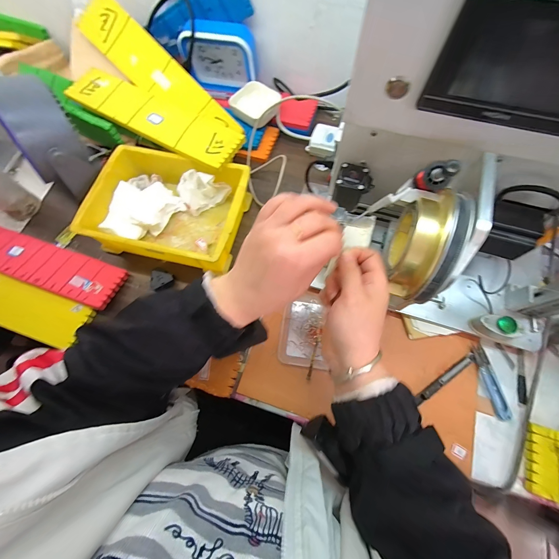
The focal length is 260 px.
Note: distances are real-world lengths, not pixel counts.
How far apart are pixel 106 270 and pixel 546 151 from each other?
0.629 metres

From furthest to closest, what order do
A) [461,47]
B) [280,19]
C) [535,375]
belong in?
[280,19], [535,375], [461,47]

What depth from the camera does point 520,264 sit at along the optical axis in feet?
1.404

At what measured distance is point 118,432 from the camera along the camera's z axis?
0.219 m

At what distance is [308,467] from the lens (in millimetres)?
273

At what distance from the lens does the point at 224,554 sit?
191 millimetres

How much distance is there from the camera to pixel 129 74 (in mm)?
488

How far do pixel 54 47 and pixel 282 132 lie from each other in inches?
23.84

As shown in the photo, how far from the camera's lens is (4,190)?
452 mm

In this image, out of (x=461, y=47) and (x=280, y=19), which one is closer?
(x=461, y=47)

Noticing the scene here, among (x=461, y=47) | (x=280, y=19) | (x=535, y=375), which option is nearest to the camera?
(x=461, y=47)

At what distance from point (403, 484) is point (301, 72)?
632mm

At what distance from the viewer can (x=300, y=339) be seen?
398 mm

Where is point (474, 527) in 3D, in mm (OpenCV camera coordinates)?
(154, 196, 207)

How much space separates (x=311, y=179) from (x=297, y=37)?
24.3 centimetres

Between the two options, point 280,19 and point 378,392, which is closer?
point 378,392

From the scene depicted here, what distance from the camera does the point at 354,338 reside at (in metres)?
0.240

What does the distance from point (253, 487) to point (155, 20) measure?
751mm

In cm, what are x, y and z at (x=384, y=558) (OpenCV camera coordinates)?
(8.3, 21.9, 20.5)

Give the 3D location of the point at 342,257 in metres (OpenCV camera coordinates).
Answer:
(0.066, -0.023, 0.273)

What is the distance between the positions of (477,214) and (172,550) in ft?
1.156

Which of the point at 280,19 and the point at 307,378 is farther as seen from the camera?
the point at 280,19

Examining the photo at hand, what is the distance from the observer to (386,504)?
218 millimetres
